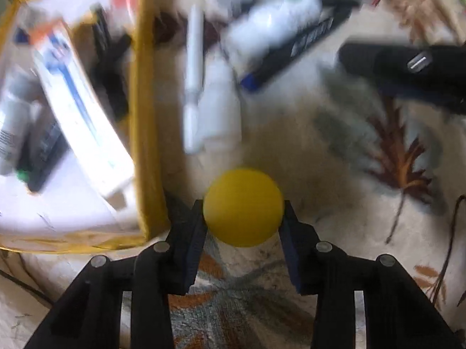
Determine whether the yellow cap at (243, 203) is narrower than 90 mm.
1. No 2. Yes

2.

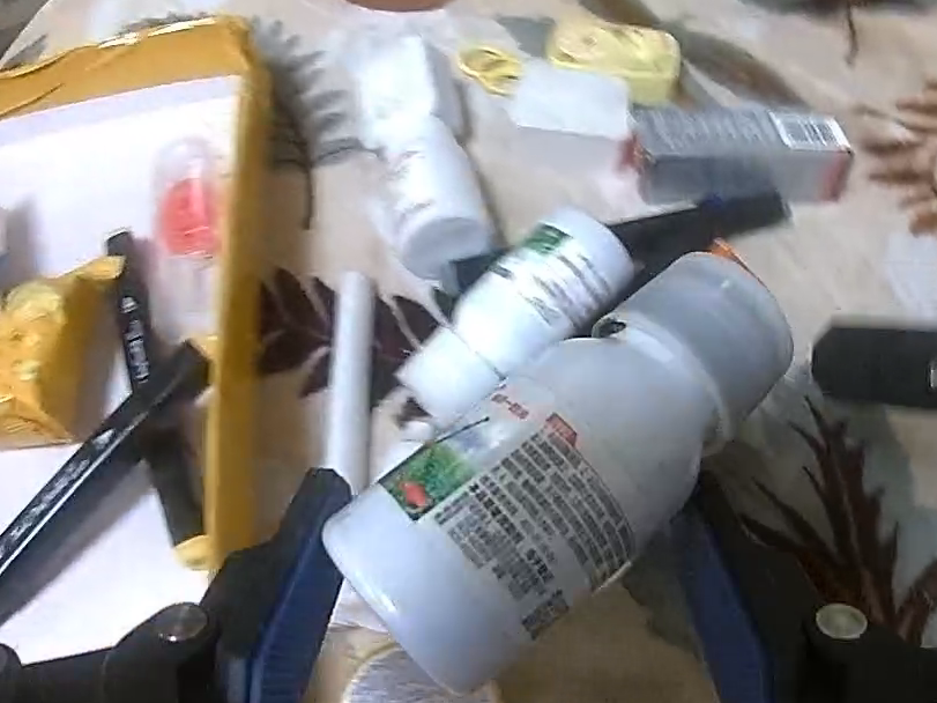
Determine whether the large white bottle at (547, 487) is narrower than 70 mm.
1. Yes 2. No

1.

